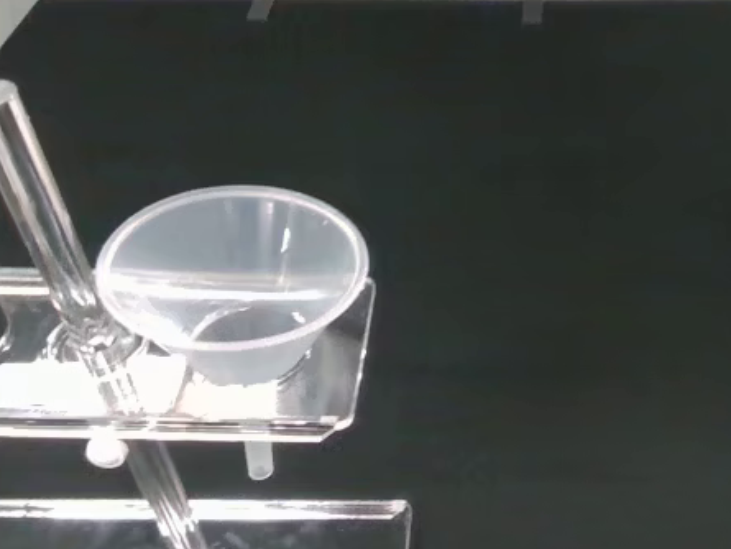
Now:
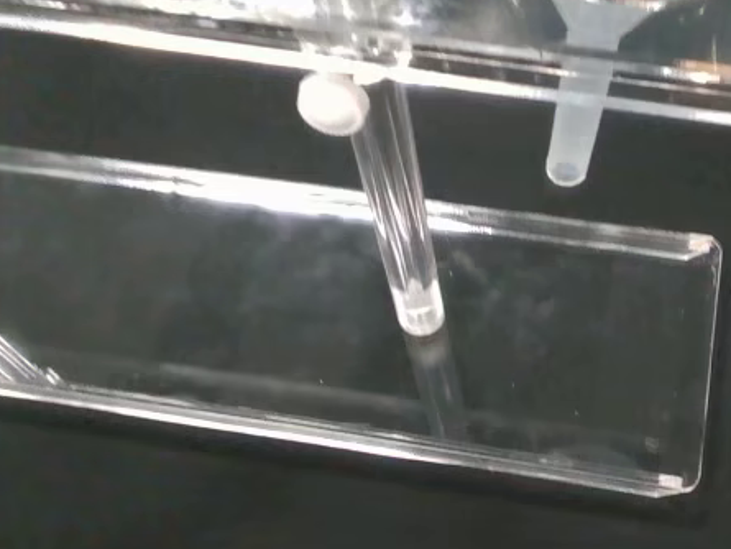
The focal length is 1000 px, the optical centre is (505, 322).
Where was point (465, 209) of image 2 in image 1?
[232, 502]
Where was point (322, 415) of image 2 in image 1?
out of view
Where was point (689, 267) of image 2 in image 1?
[391, 523]
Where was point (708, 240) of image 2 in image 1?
[404, 503]
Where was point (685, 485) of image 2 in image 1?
out of view
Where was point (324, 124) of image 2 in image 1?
[103, 463]
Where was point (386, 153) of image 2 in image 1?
[158, 476]
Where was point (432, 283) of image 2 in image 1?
out of view
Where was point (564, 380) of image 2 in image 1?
out of view
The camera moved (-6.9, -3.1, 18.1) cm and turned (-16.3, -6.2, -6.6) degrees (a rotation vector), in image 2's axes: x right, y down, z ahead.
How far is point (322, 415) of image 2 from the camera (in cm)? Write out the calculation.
Same point in image 1: out of view, so can't triangulate
Depth by eye ≈ 32.8 cm
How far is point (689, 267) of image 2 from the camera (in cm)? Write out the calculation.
Same point in image 1: (391, 523)
Lens distortion: small
Without the rotation = (391, 523) rotated by (16.3, 6.2, 6.6) degrees = (495, 228)
Parallax in x = 495 - 689 = -194 px
Pixels from centre = 495 - 505 = -10 px
Depth = (focal length × move right - pixels from centre × move ahead) / parallax = (1000 × (-6.9) - (-10) × 18.1) / (-194) = (-6900 - (-181)) / (-194) = -6719 / (-194) = 34.6 cm
